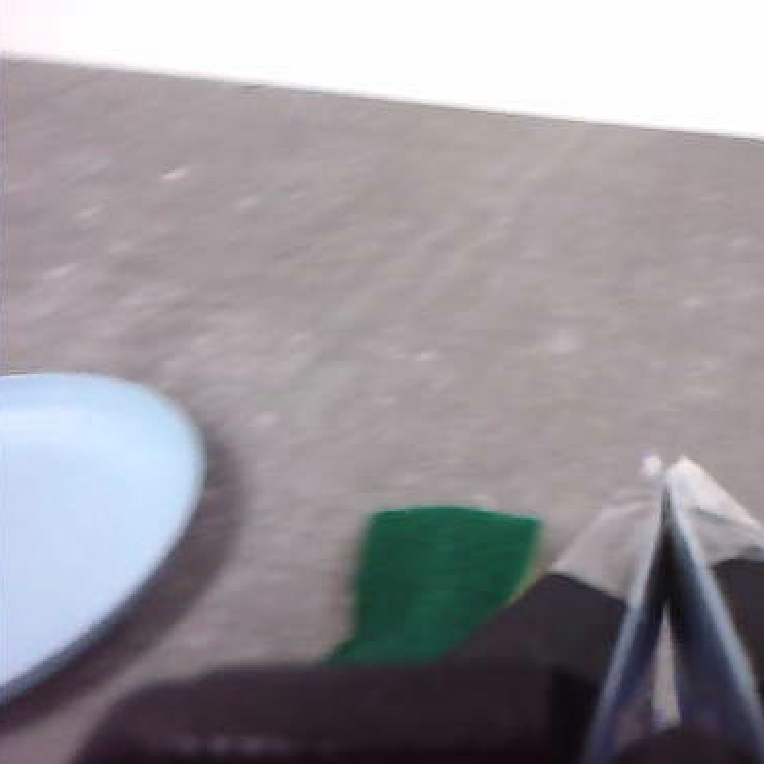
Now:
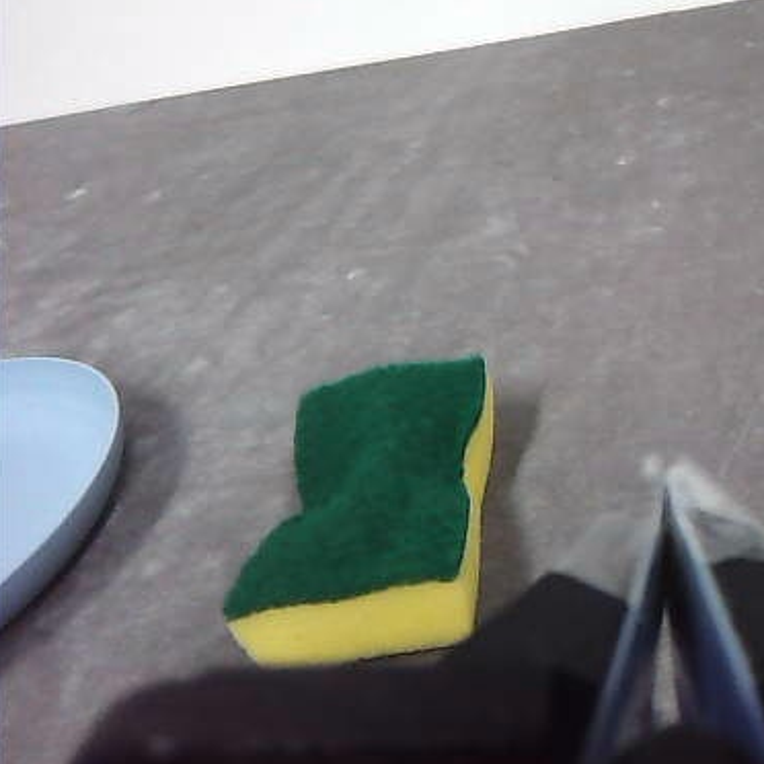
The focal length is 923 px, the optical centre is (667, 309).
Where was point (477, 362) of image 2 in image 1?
[531, 523]
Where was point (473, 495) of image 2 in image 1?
hidden
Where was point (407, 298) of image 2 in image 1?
[470, 401]
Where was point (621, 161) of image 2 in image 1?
[690, 302]
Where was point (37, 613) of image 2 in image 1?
[91, 654]
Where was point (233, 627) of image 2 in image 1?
hidden
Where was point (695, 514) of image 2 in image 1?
on the gripper
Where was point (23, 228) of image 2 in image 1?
[117, 203]
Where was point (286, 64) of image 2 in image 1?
[391, 87]
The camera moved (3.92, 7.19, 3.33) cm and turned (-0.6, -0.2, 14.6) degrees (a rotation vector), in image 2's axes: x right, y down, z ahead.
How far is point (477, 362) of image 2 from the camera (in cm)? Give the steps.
Match in image 1: (531, 523)
Lens distortion: small
Corrected for the turn = (531, 523) rotated by (0.6, 0.2, -14.6) degrees = (592, 540)
Disparity in y = 540 - 362 = 178 px
Pixels from centre = 540 - 309 = 231 px
Depth = (focal length · move down - pixels from centre · move ahead) / disparity = (923 · 7.19 - 231 · 3.33) / 178 = (6636.37 - 769.23) / 178 = 5867.14 / 178 = 33.0 cm
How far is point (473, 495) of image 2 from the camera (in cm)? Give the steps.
Match in image 1: hidden, so can't triangulate
Depth by eye ≈ 30.1 cm
